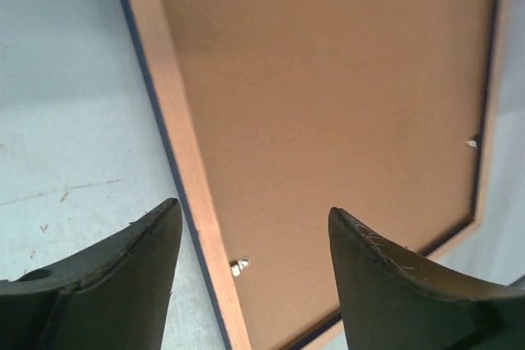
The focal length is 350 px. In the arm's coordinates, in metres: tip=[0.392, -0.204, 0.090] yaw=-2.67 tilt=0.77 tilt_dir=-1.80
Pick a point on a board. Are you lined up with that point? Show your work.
Board: pixel (336, 99)
Where the gripper would land, going straight down: (189, 172)
Gap right in the image ≈ 0.120 m
Gap up in the image ≈ 0.034 m
Image right, in the arm's axes = (cos(yaw), sin(yaw)) = (cos(-2.67), sin(-2.67)) = (-0.891, -0.454)
Image up, in the arm's axes = (-sin(yaw), cos(yaw)) = (0.454, -0.891)
Move = gap right · image right + gap up · image up = 0.120 · (-0.891, -0.454) + 0.034 · (0.454, -0.891) = (-0.091, -0.085) m
Goal = tip + move = (0.392, -0.204) + (-0.091, -0.085) = (0.301, -0.289) m
Distance to move = √((-0.091)² + (-0.085)²) = 0.125 m
Lined up (within 0.02 m)? 0.125 ≥ 0.02, so no
